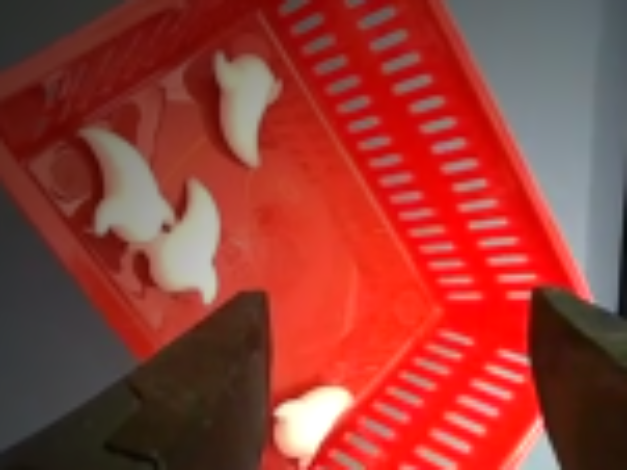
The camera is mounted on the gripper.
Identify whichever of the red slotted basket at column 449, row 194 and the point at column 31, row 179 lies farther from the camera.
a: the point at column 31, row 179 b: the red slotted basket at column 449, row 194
b
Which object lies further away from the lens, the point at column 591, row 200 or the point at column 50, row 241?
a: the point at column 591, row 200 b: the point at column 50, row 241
a
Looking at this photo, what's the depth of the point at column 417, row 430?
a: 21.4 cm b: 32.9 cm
a
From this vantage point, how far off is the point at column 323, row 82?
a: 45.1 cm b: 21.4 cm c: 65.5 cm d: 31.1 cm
b
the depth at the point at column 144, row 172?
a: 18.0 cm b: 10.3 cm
a
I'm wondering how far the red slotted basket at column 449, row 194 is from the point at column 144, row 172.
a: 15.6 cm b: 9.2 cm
b
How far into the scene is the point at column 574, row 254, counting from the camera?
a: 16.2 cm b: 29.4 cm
b
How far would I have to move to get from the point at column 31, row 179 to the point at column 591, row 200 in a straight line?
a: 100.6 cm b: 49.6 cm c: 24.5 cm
c
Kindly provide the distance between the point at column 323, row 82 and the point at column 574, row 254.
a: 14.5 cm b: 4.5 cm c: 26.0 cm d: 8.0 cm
a
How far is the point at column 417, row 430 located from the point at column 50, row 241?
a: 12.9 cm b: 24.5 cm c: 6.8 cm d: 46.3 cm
a
